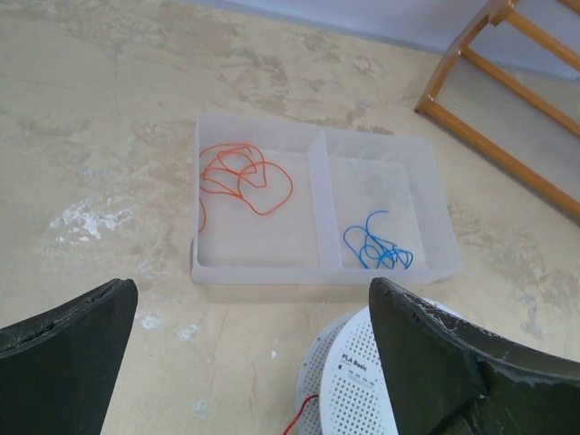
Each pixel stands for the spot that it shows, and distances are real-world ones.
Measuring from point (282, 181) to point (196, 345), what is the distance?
210 mm

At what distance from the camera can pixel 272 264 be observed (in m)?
0.423

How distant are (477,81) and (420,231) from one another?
33.4 cm

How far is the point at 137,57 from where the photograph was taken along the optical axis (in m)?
0.479

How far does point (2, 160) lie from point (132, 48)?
0.210 meters

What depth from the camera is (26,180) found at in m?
0.377

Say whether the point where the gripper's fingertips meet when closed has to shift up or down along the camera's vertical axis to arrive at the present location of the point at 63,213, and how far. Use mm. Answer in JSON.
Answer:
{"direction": "up", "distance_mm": 30}

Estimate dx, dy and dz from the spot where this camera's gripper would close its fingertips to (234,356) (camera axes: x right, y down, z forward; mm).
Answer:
(-40, 109, 227)

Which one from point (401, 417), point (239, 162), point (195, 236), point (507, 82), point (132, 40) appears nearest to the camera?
point (401, 417)

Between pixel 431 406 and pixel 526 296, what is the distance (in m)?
0.511

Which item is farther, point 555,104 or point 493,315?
point 555,104

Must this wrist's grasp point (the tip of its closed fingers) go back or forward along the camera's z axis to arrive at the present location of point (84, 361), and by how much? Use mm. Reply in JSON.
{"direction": "back", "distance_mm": 44}

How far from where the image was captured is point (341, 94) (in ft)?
1.849

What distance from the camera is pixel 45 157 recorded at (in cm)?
39.2

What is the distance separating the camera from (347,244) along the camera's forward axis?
1.515 feet

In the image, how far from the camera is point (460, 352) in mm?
80

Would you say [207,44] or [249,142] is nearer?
[249,142]

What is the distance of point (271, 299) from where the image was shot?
1.343ft

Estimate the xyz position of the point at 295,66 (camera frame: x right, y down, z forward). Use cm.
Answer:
(0.7, -21.6, 55.8)

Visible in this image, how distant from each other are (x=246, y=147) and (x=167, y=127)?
95 mm

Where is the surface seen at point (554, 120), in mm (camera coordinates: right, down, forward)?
(455, -168, 691)

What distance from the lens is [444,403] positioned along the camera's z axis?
8.6cm

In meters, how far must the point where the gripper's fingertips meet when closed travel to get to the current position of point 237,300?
0.260

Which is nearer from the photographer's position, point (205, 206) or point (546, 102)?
point (205, 206)

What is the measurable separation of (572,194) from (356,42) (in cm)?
41.7

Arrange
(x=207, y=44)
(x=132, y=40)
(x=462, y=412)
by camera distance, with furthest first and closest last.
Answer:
(x=207, y=44), (x=132, y=40), (x=462, y=412)

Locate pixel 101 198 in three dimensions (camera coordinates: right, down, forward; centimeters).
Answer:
(-19.6, -1.9, 39.3)
